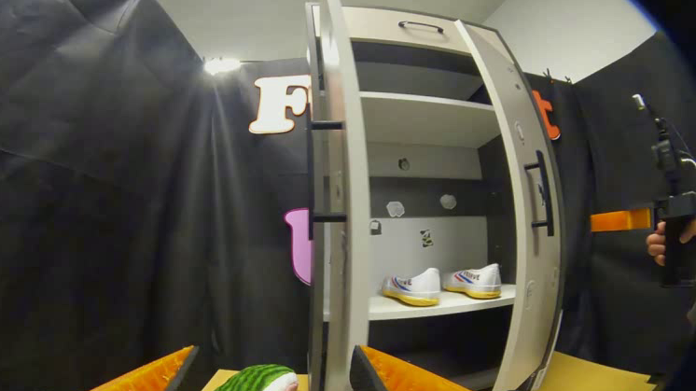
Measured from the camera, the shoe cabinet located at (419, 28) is 596 millimetres away.
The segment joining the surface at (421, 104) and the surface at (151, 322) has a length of 902 millimetres.
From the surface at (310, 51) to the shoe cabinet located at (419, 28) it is 286 millimetres.
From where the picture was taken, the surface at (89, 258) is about 395 millimetres away.
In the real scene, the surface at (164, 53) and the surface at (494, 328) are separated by 1318 millimetres, point to point.
